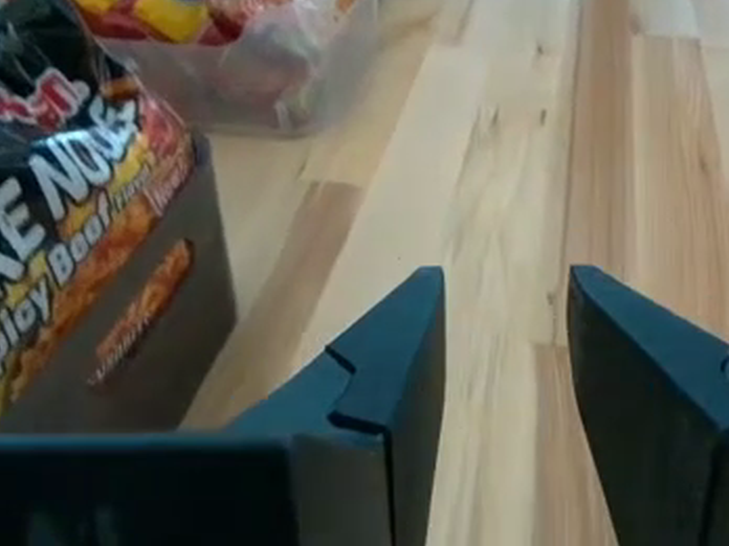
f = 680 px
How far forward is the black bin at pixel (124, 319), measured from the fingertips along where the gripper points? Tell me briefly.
Around 8 centimetres forward.

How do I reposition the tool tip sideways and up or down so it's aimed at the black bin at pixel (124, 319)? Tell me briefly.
The move is 11 centimetres to the left and 5 centimetres down.

